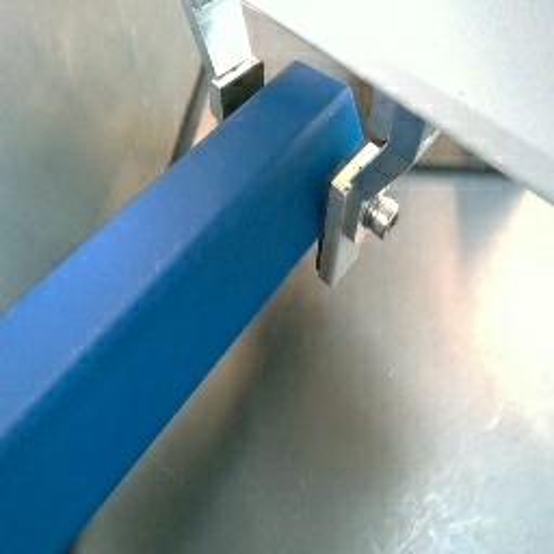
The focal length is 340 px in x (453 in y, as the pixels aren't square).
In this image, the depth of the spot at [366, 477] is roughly 14cm.
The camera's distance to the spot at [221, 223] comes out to 10cm.
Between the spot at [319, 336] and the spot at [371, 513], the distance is 6cm.
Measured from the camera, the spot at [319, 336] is 17cm away.
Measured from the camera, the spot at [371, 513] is 13cm away.
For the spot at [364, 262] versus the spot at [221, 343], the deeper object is the spot at [364, 262].
